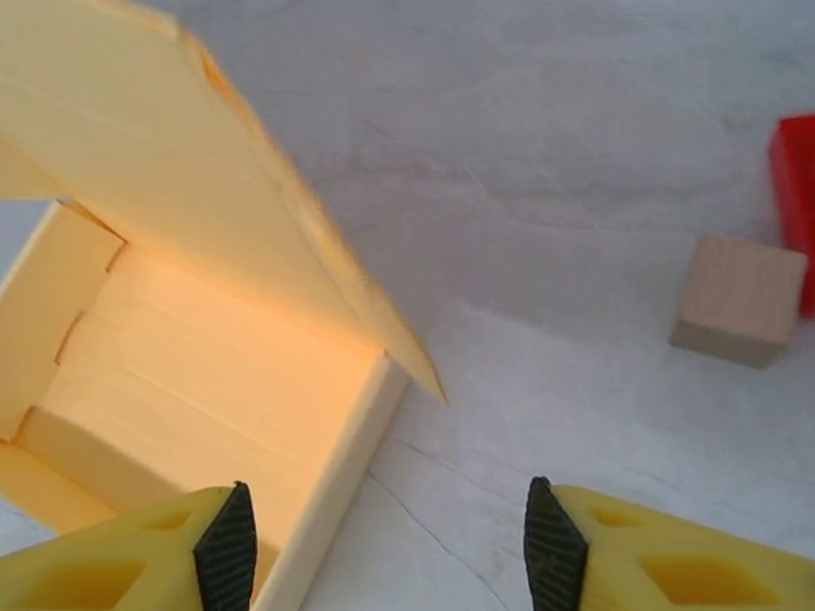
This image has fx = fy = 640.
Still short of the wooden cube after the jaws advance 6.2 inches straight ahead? no
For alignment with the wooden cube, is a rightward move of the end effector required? yes
